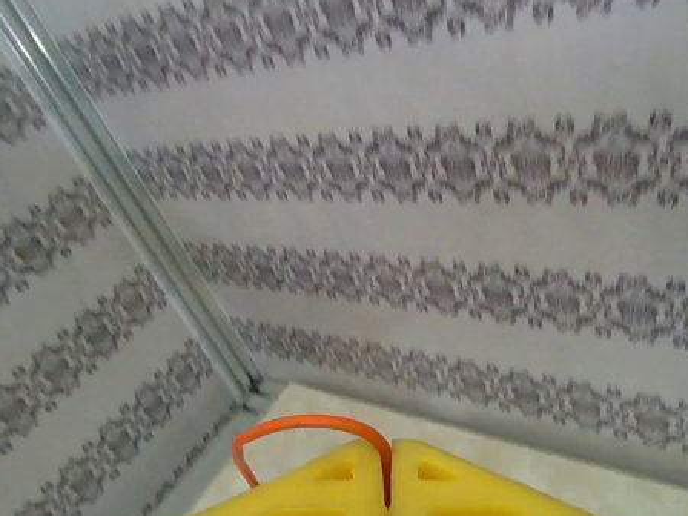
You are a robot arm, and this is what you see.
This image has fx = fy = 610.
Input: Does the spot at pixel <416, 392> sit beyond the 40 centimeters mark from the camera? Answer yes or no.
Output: yes
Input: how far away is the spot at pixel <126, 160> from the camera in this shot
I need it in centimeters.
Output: 73.5 centimeters
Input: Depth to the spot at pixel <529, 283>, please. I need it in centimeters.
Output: 50.3 centimeters
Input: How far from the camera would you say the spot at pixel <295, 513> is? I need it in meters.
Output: 0.071 meters
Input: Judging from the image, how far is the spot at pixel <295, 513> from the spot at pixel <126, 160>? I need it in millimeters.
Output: 726 millimeters
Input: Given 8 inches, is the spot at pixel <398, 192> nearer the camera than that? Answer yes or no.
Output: no
